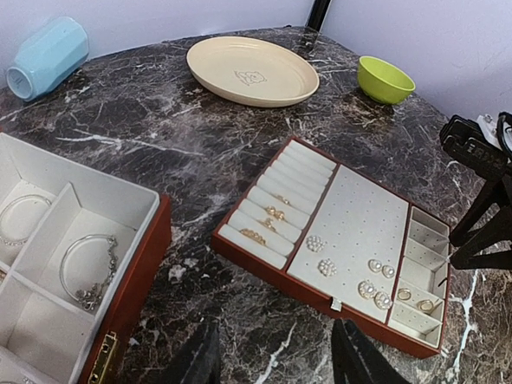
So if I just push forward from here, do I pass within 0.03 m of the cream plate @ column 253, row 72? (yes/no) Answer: no
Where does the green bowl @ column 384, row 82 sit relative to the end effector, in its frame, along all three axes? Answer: right: 0.181 m, up: 0.047 m, forward: 0.406 m
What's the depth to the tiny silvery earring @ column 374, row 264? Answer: about 0.228 m
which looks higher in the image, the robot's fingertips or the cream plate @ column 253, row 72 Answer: the cream plate @ column 253, row 72
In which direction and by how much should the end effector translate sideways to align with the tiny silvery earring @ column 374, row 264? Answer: right: 0.083 m
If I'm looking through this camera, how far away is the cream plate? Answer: about 0.443 m
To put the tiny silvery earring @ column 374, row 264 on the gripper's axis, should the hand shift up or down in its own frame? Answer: down
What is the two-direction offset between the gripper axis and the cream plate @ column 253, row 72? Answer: left: 0.030 m, up: 0.056 m
